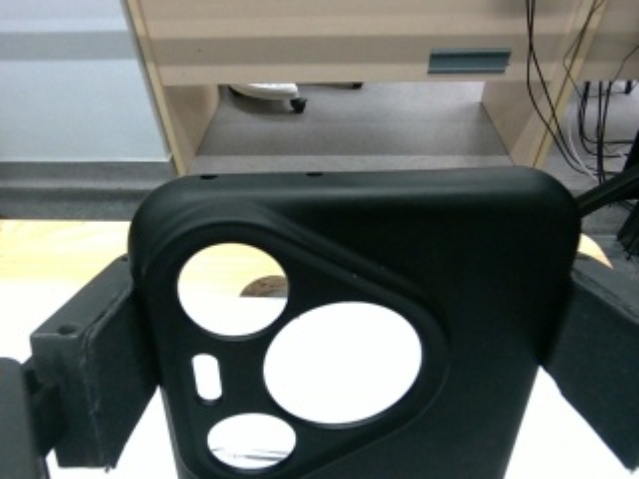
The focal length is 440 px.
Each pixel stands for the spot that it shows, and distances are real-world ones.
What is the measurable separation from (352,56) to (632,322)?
1.26m

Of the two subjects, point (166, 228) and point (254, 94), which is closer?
point (166, 228)

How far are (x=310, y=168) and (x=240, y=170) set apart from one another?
24.8 cm

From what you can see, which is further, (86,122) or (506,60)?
(86,122)

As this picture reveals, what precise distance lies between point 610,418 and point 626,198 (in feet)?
4.03

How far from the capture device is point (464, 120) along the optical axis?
1755 millimetres

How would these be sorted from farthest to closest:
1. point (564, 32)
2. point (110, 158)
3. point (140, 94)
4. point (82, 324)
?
1. point (110, 158)
2. point (140, 94)
3. point (564, 32)
4. point (82, 324)

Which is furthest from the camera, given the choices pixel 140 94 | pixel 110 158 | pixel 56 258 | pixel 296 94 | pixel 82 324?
pixel 296 94

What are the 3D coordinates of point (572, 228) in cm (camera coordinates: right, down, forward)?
(4.5, -0.2, 7.7)

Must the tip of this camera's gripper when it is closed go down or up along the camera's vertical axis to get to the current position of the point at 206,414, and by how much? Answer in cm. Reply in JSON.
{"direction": "down", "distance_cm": 2.7}

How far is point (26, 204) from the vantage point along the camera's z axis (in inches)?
55.93

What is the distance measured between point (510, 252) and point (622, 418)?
31 mm

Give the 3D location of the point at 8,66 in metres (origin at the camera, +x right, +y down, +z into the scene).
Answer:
(-0.902, -0.502, 1.231)

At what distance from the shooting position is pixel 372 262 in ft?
0.25

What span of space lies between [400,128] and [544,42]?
632mm

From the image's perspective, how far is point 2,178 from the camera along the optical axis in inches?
59.13

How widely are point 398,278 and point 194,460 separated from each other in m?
0.06

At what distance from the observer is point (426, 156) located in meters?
1.57

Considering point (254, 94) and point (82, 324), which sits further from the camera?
point (254, 94)

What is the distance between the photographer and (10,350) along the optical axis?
0.26m

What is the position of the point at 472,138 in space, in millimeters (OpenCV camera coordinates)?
(578, -382, 1652)

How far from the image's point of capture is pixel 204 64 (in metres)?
1.25

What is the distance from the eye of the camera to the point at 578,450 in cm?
21.0

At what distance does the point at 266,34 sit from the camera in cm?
118.2

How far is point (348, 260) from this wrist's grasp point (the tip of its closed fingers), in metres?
0.04

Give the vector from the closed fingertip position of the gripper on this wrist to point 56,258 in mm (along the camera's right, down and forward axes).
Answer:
(-220, 9, 234)

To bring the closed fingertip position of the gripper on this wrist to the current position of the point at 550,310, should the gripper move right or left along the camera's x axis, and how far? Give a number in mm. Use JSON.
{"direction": "right", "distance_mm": 37}
